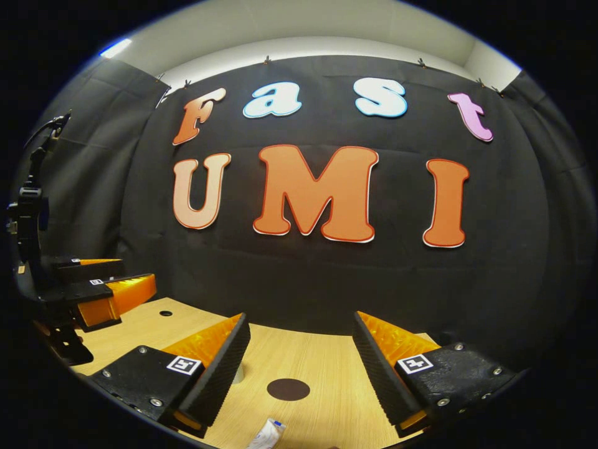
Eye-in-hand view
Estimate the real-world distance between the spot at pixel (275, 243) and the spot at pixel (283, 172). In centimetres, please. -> 24
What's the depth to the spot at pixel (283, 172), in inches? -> 23
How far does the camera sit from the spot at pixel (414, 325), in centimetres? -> 49
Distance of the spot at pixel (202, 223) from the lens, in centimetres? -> 66
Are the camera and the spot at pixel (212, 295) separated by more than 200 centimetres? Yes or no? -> No.
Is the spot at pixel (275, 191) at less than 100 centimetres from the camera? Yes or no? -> Yes.
